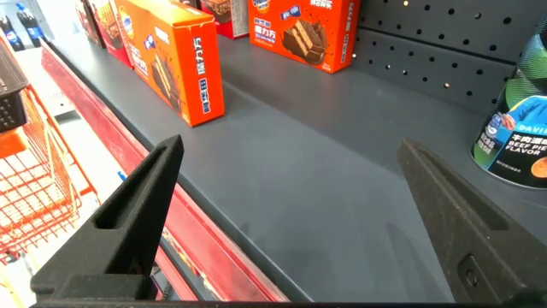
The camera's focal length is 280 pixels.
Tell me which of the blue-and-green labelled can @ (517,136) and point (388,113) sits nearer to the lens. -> Closer: the blue-and-green labelled can @ (517,136)
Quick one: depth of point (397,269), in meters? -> I'd say 0.197 meters.
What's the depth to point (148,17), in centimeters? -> Roughly 28.4 centimeters.
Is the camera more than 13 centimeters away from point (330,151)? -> yes
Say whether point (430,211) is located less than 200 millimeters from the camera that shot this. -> yes
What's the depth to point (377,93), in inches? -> Depth: 15.0 inches.
